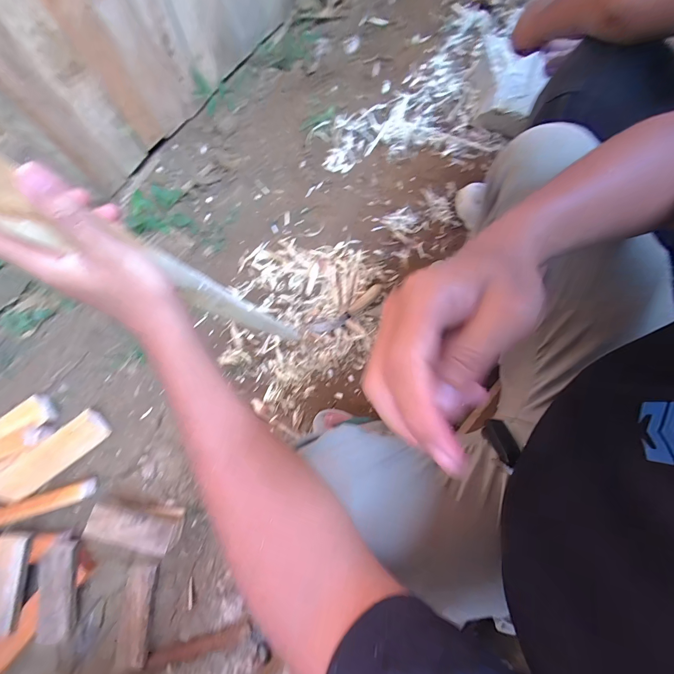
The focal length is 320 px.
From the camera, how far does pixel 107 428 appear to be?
742 mm

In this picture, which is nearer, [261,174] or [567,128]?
[567,128]

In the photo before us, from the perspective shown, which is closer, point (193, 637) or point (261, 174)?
point (193, 637)

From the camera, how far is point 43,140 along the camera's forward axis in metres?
0.635

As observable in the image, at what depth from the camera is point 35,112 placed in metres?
0.627

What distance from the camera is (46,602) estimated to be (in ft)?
1.996

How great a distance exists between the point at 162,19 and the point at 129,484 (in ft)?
3.657

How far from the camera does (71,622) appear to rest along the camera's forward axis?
0.625 m

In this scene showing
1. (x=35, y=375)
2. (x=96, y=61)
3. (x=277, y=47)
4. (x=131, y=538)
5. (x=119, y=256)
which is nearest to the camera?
(x=119, y=256)

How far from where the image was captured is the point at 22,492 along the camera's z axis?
686 millimetres

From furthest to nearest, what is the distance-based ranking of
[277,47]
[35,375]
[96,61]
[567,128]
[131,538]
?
[277,47]
[35,375]
[96,61]
[131,538]
[567,128]

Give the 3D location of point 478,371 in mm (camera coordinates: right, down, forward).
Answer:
(63, 16, 140)

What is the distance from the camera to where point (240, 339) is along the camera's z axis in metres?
0.769

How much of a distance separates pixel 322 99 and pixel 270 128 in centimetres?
23.5

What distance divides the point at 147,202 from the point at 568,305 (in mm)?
943

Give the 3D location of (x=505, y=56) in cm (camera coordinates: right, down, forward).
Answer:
(37.7, -62.5, 70.4)

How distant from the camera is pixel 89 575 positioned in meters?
0.665

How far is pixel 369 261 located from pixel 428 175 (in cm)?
26.9

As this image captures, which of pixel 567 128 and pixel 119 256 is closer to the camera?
pixel 119 256

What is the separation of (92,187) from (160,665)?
1.064m

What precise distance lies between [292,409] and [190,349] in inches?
20.76

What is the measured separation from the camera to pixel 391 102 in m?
0.900

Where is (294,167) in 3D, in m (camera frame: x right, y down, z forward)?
(-0.122, -0.485, 0.901)
